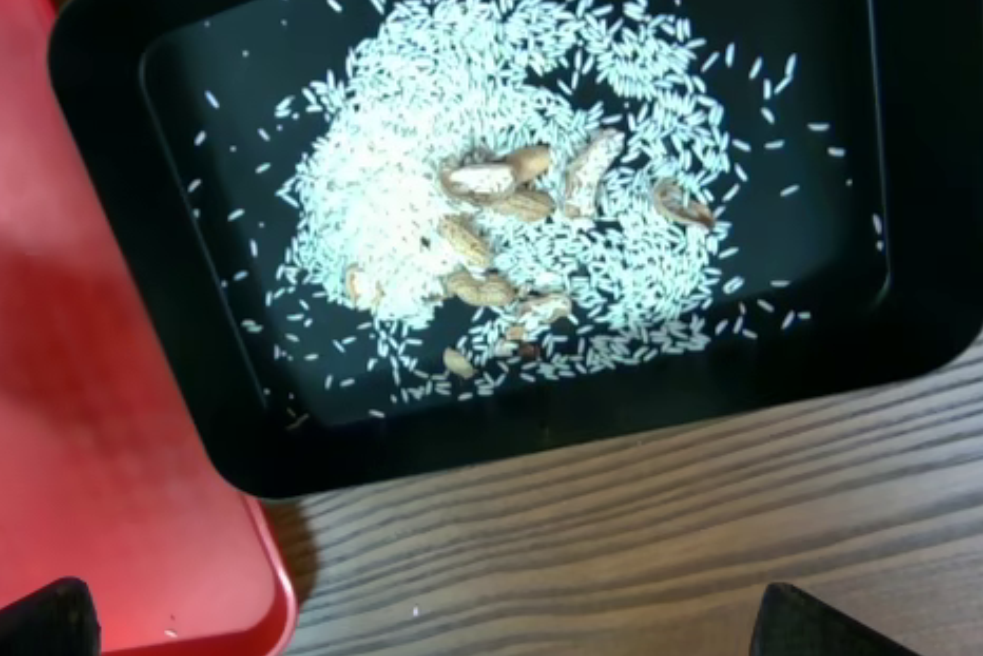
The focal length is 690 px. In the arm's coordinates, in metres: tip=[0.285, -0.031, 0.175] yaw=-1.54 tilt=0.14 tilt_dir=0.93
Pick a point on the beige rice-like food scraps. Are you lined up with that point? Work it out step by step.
Beige rice-like food scraps: pixel (492, 197)
Where the gripper would land: (478, 304)
Gap right in the picture ≈ 0.004 m
Gap up in the picture ≈ 0.040 m
Picture right, in the arm's axes = (cos(yaw), sin(yaw)) = (cos(-1.54), sin(-1.54)) = (0.031, -1.000)
Picture up, in the arm's axes = (-sin(yaw), cos(yaw)) = (1.000, 0.031)
Move = gap right × picture right + gap up × picture up = 0.004 × (0.031, -1.000) + 0.040 × (1.000, 0.031) = (0.040, -0.003) m
New position = tip + move = (0.285, -0.031) + (0.040, -0.003) = (0.325, -0.034) m
Length of the move = √(0.040² + (-0.003)²) = 0.040 m
Lined up (within 0.02 m)? 0.040 ≥ 0.02, so no
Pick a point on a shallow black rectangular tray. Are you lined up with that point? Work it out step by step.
Shallow black rectangular tray: pixel (853, 302)
Where the gripper would land: (478, 304)
Gap right in the picture ≈ 0.135 m
Gap up in the picture ≈ 0.004 m
Picture right, in the arm's axes = (cos(yaw), sin(yaw)) = (cos(-1.54), sin(-1.54)) = (0.031, -1.000)
Picture up, in the arm's axes = (-sin(yaw), cos(yaw)) = (1.000, 0.031)
Move = gap right × picture right + gap up × picture up = 0.135 × (0.031, -1.000) + 0.004 × (1.000, 0.031) = (0.008, -0.135) m
New position = tip + move = (0.285, -0.031) + (0.008, -0.135) = (0.293, -0.166) m
Length of the move = √(0.008² + (-0.135)²) = 0.135 m
Lined up (within 0.02 m)? 0.135 ≥ 0.02, so no
